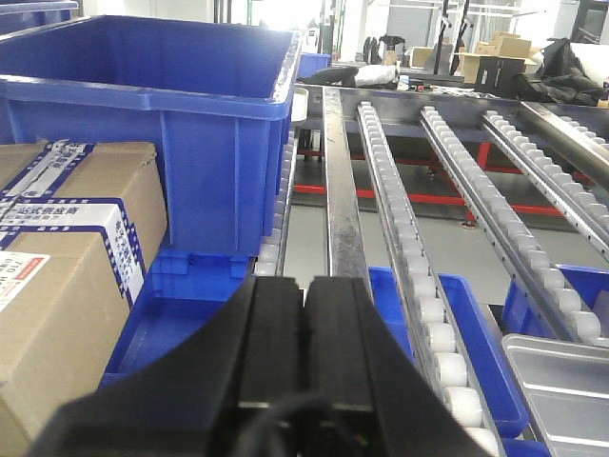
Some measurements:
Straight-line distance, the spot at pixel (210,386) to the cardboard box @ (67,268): 214 mm.
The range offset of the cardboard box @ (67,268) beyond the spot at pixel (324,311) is 153 mm.
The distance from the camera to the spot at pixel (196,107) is 378 mm.
